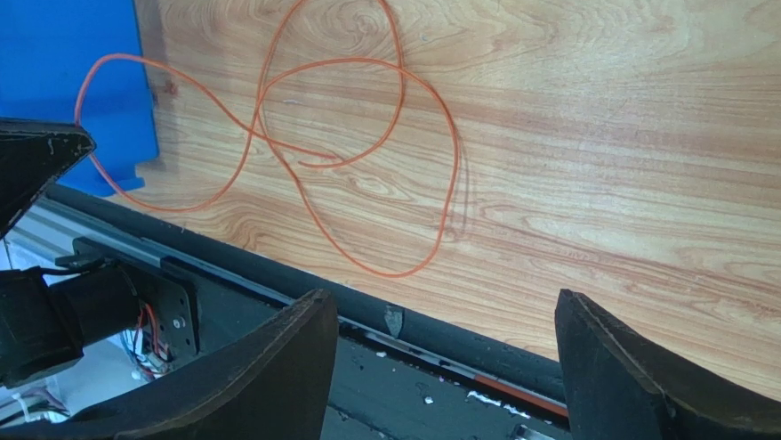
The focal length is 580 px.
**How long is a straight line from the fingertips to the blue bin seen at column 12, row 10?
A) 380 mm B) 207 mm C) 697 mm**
A)

